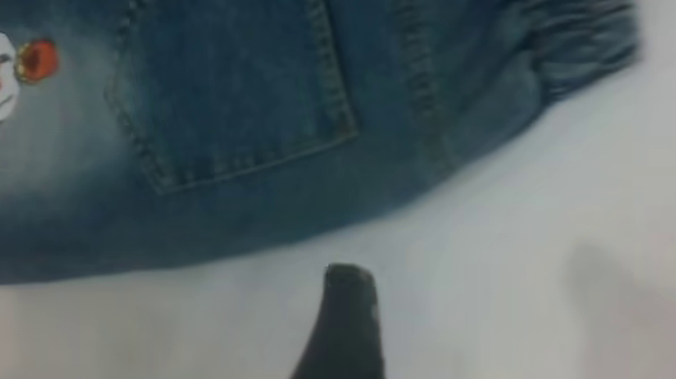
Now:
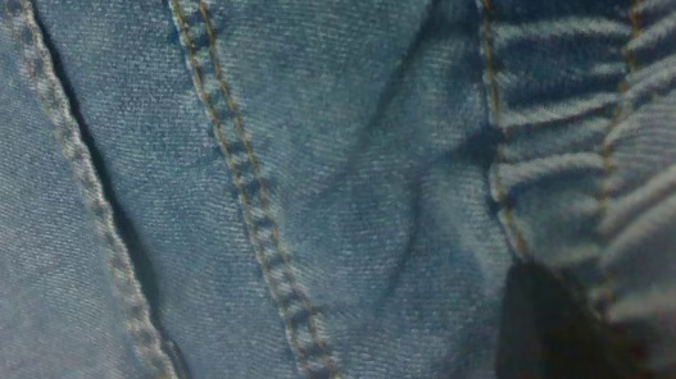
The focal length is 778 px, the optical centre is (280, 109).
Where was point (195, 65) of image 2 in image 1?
out of view
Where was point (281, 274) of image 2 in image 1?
[415, 77]
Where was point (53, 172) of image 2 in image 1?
[289, 31]
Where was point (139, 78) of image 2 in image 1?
out of view
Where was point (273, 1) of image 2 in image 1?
out of view
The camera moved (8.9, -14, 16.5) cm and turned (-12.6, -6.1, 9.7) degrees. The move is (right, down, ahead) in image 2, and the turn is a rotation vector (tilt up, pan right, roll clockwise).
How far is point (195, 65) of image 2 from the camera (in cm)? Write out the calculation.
In image 1: out of view, so can't triangulate
Depth by eye: about 16.9 cm
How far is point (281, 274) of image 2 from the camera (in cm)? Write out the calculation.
In image 1: (415, 77)
Lens distortion: small
Without the rotation = (415, 77) rotated by (12.6, 6.1, -9.7) degrees = (486, -133)
Parallax in y = -133 - 274 = -407 px
Pixels from centre = -133 - 109 = -242 px
Depth = (focal length * move down - pixels from centre * move ahead) / parallax = (778 * (-14) - (-242) * 16.5) / (-407) = (-10892 - (-3993)) / (-407) = -6899 / (-407) = 17.0 cm
